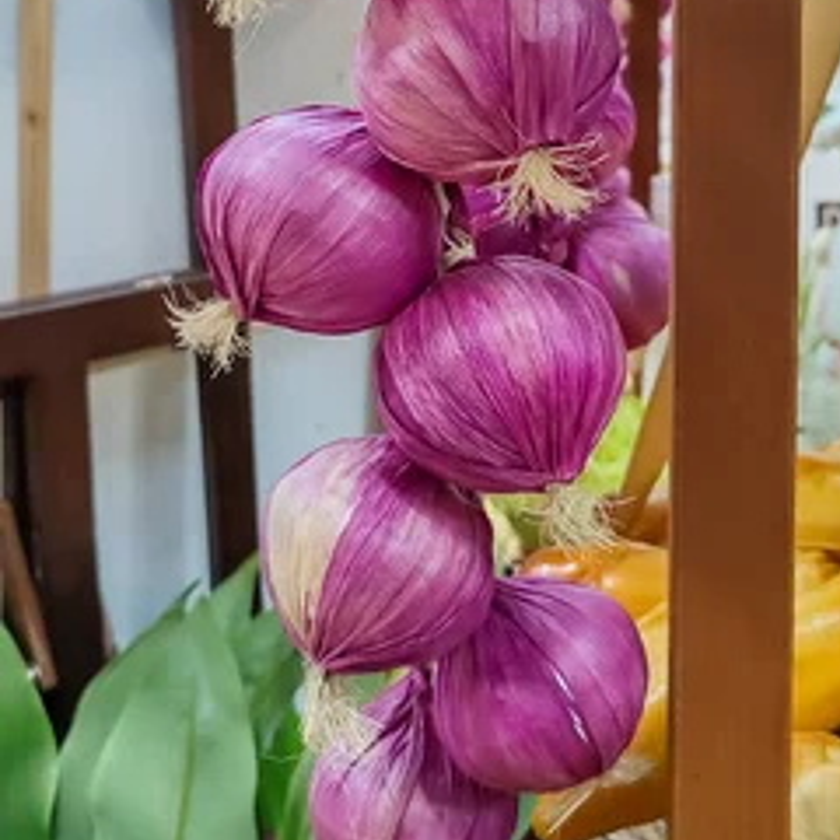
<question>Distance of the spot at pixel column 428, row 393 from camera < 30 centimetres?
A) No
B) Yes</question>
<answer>A)</answer>
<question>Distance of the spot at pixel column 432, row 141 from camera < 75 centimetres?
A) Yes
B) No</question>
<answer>A)</answer>
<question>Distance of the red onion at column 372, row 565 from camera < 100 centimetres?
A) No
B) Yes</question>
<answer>B)</answer>
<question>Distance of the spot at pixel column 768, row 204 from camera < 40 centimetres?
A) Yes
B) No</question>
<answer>B)</answer>
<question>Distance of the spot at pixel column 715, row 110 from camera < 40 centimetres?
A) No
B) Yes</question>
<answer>A)</answer>
